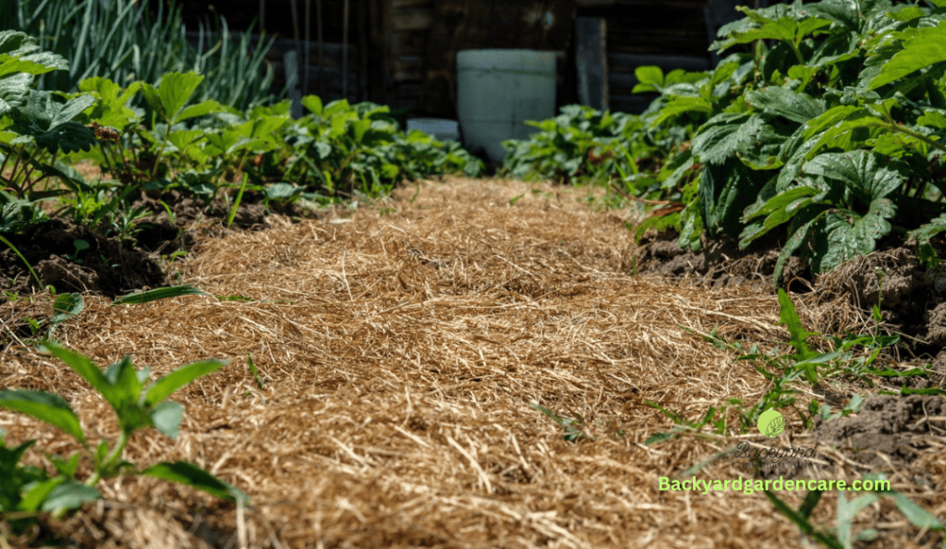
I want to know how far the green leaf seen at (195, 479) is from the camera. [metres] Answer in JSON.
Answer:
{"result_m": 0.515}
I want to know how far the grass blade seen at (158, 295) is from the camera. [metres] Answer in JSON.
Answer:
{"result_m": 0.788}
I want to know how far the serrated leaf seen at (856, 172) is from the camera. [metres] Answer in JSON.
Answer:
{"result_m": 0.848}
I want to know how far the white bucket seen at (503, 95) is from the camera. [metres] Answer in JSON.
Answer:
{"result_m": 2.509}
I want to know how far point (234, 0) is from the camera. [metres] Answer in JSON.
Answer:
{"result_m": 2.787}
I want to know how far point (802, 217) is from the camera. [metres] Answer in JSON.
Answer:
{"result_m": 0.885}
Which object lies further away from the lens, point (794, 257) or point (511, 96)? Answer in JSON.
Answer:
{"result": "point (511, 96)"}
Find the distance between the green leaf seen at (195, 479) and the white bucket seen at (503, 95). [metres] Answer in JSON.
Answer:
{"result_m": 2.115}
